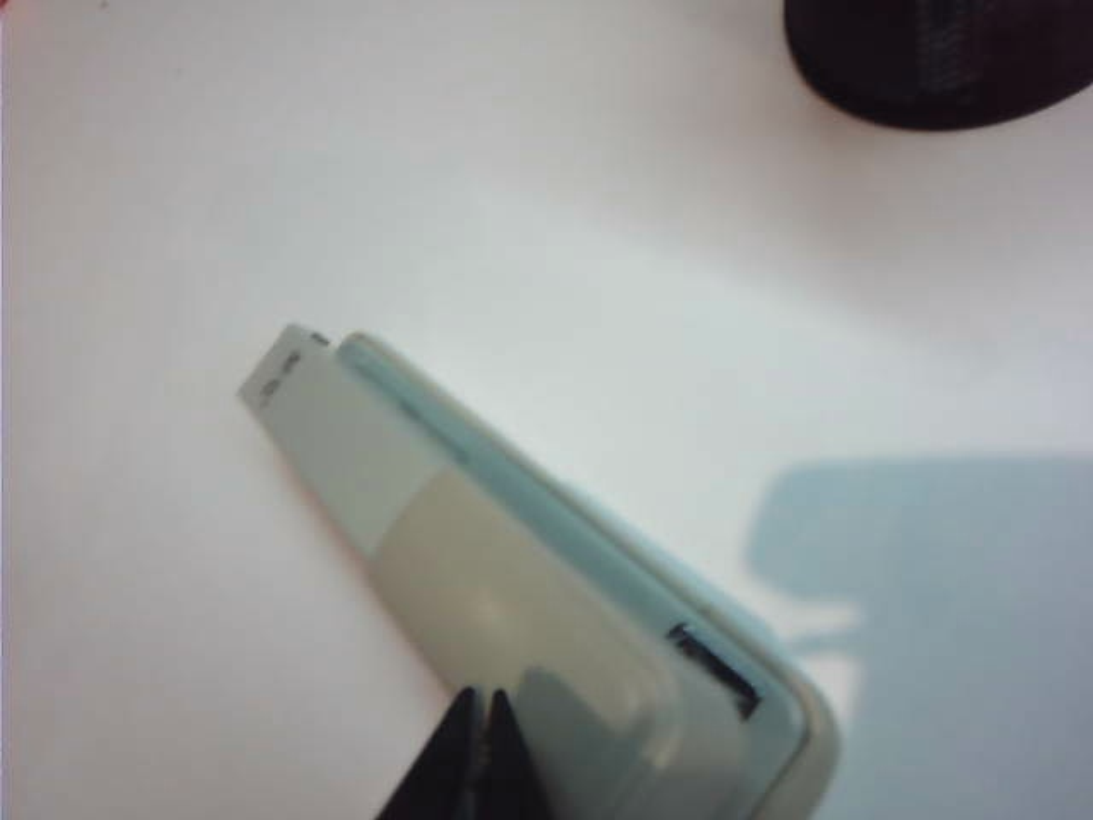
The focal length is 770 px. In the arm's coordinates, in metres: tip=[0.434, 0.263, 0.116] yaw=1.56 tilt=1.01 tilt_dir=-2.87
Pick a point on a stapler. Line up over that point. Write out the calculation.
Stapler: at (514, 583)
Spot straight below the gripper: (543, 714)
Error right in the image ~ -0.005 m
Error up in the image ~ 0.019 m
Image right, in the arm's axes = (cos(yaw), sin(yaw)) = (cos(1.56), sin(1.56)) = (0.011, 1.000)
Image up, in the arm's axes = (-sin(yaw), cos(yaw)) = (-1.000, 0.011)
Move = error right * image right + error up * image up = -0.005 * (0.011, 1.000) + 0.019 * (-1.000, 0.011) = (-0.019, -0.005) m
New position = tip + move = (0.434, 0.263) + (-0.019, -0.005) = (0.415, 0.258) m
Distance to move = sqrt((-0.019)**2 + (-0.005)**2) = 0.01965 m
Lined up already (within 0.02 m)? 0.01965 < 0.02, so yes
